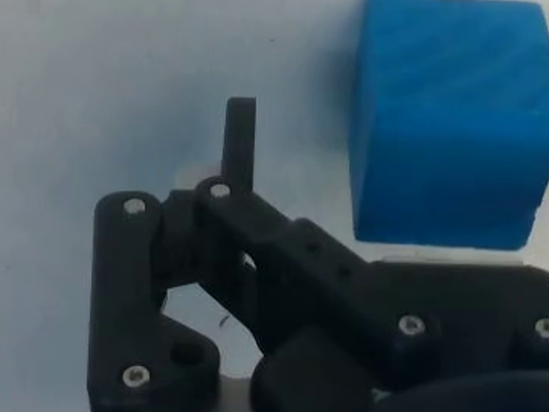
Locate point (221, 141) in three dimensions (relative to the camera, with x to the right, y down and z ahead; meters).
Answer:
(-0.017, -0.021, 0.302)

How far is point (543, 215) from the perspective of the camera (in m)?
0.319

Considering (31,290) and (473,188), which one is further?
(31,290)

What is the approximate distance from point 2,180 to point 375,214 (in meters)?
0.137

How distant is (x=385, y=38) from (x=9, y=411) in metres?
0.263

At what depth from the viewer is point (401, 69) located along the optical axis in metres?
0.236

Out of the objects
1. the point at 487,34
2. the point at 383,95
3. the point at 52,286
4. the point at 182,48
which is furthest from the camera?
the point at 52,286

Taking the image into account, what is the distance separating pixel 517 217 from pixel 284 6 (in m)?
0.088

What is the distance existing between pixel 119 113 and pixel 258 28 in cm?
5.5

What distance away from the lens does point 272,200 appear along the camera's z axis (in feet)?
1.047

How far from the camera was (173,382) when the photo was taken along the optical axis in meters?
0.143

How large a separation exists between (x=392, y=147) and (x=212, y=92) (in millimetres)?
76

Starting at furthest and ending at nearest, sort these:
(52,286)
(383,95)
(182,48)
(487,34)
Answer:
(52,286), (182,48), (487,34), (383,95)

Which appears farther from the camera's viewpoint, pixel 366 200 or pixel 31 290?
pixel 31 290

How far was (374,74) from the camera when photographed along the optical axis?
0.237 m

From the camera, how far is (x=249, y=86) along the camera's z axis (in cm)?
28.6

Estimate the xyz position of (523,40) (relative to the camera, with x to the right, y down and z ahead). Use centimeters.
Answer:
(6.6, -4.4, 24.8)

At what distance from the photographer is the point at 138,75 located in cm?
28.6

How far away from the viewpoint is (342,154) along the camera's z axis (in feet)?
0.997

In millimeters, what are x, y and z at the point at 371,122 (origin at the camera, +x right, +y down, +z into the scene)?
(24, -21, 232)

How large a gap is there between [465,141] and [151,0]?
3.91 inches

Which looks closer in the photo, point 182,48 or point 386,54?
point 386,54

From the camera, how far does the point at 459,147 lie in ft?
0.762
